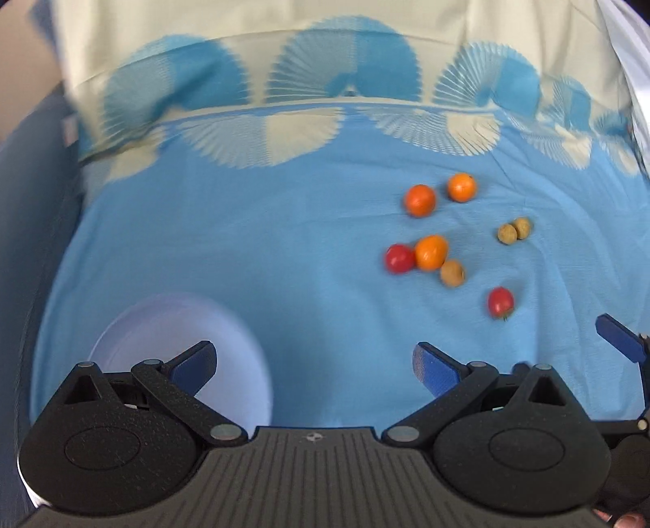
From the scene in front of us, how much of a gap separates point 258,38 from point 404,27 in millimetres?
234

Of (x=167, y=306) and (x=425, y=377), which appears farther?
(x=167, y=306)

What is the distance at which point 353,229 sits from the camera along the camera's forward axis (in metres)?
0.331

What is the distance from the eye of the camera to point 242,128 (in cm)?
40.8

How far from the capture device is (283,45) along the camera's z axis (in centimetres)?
35.8

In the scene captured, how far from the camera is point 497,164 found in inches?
15.25

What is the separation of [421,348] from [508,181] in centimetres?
37.3

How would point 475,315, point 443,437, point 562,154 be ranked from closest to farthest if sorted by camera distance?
1. point 443,437
2. point 475,315
3. point 562,154

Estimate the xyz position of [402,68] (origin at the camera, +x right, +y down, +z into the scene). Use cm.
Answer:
(14.4, -34.3, 41.2)

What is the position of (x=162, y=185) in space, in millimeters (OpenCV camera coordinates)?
(-213, -119, 366)

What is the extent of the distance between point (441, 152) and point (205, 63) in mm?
380

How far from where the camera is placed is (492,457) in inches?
1.74

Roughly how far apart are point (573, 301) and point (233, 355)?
387 millimetres

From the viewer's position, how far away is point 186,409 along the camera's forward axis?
6.6cm

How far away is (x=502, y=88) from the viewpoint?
42.7 centimetres

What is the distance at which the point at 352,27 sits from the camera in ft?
1.152

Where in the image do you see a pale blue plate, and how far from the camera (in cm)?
[179,325], 26.2 cm

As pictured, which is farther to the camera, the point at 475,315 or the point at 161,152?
the point at 161,152
